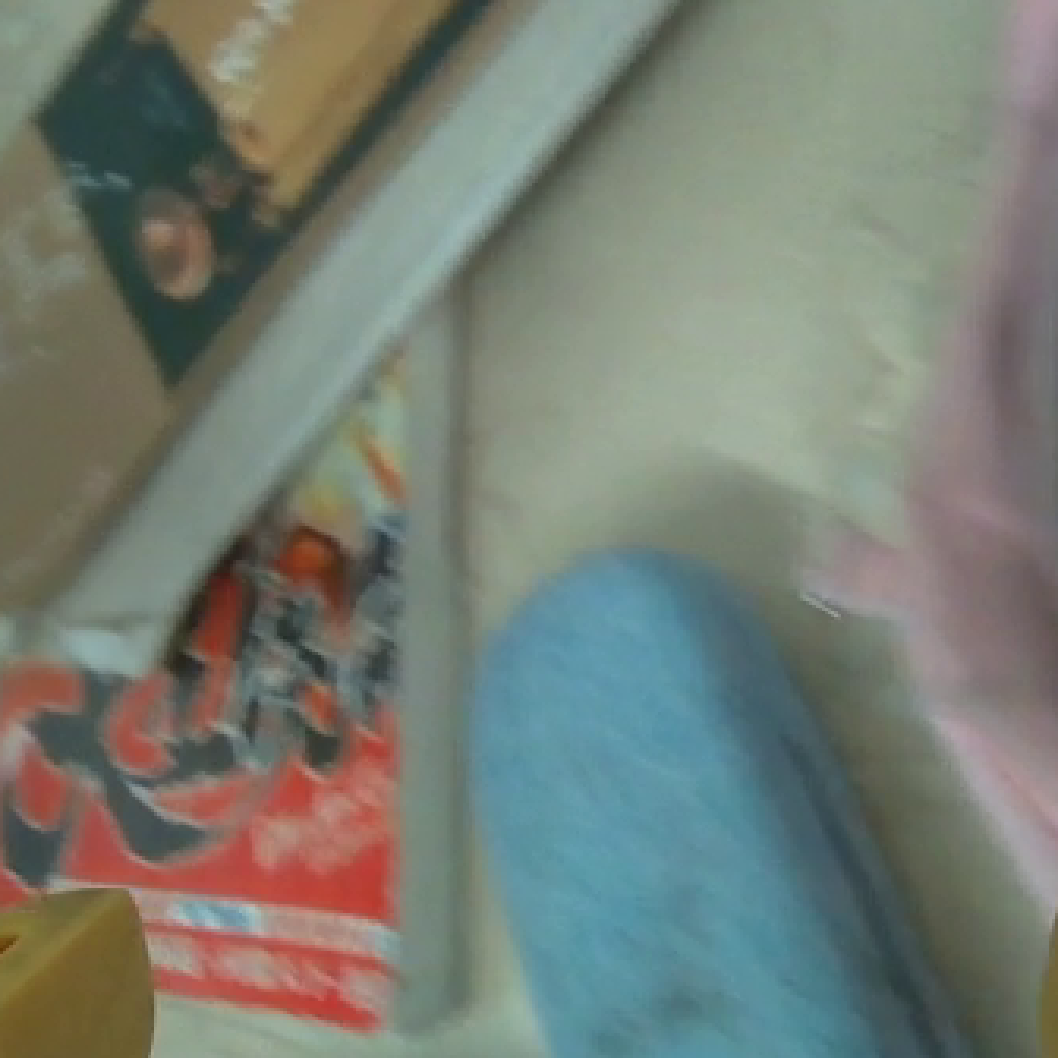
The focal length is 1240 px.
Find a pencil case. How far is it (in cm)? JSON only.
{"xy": [691, 921], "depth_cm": 17.9}
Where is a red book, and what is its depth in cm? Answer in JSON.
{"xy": [218, 763], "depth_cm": 26.5}
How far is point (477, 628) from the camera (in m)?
0.249
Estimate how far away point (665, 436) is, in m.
0.233
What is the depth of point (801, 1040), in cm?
16.8
